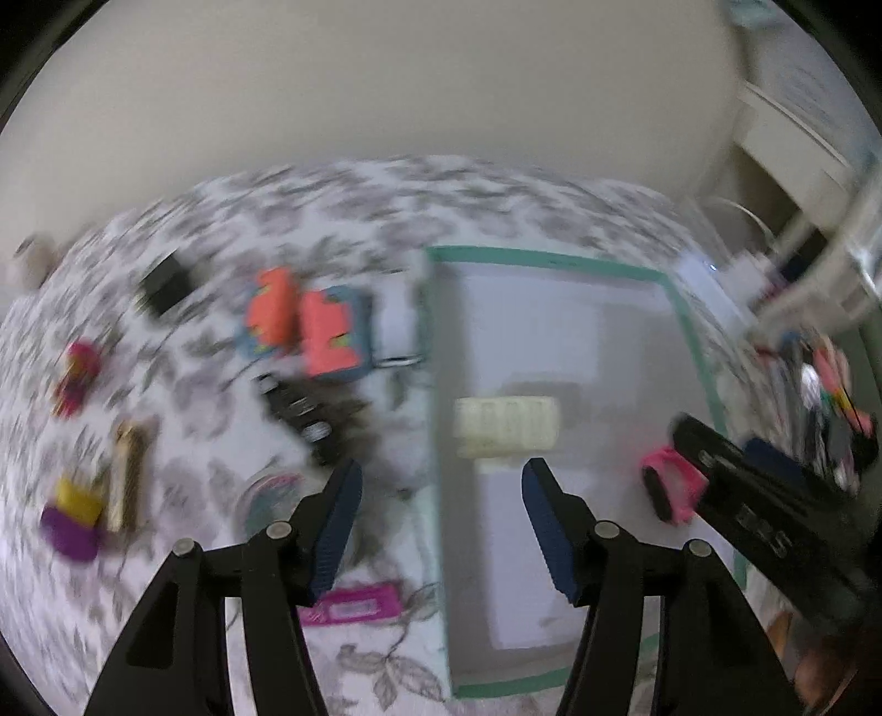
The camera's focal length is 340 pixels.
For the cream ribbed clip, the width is 1.2 inches.
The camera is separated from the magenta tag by 6.0 inches.
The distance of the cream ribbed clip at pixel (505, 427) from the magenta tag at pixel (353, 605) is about 5.1 inches.
